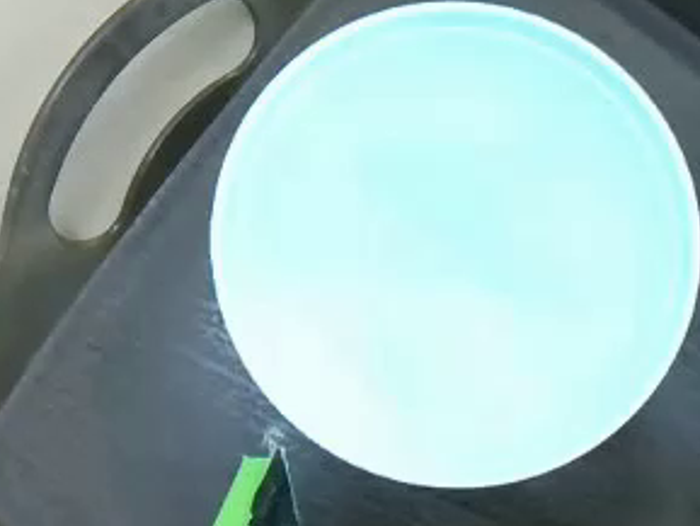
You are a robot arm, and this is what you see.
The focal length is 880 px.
[INFO] camera depth of the bowl at x=454, y=243: 195 millimetres.
[INFO] depth at the spot at x=98, y=6: 269 millimetres.
[INFO] further back: the spot at x=134, y=149 or the spot at x=446, y=345: The spot at x=134, y=149.
[INFO] Euclidean distance the bowl at x=454, y=243 to the spot at x=98, y=6: 151 millimetres.
